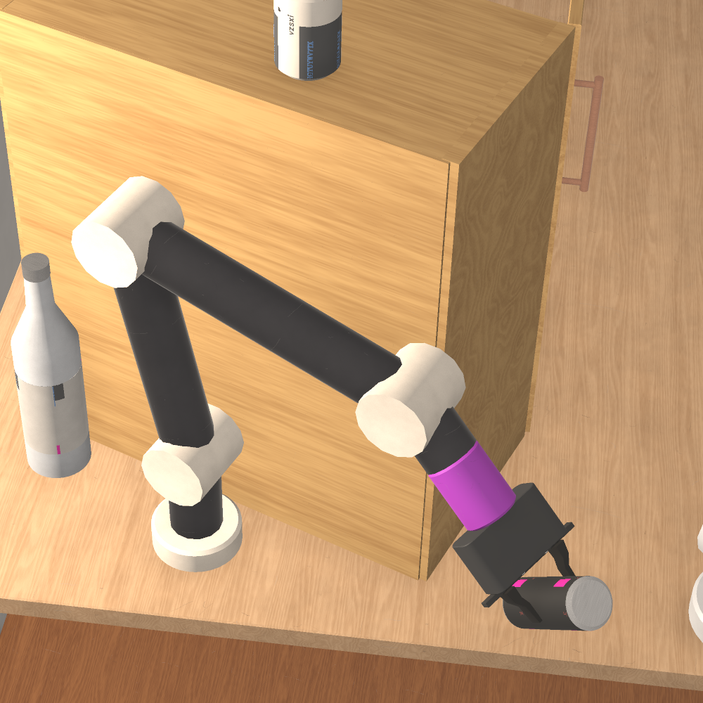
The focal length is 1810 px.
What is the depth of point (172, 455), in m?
1.920
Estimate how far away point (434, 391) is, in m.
1.748
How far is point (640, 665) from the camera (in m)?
1.954
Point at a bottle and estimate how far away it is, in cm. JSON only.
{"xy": [49, 379], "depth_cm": 202.7}
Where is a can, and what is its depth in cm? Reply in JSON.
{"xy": [562, 603], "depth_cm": 175.7}
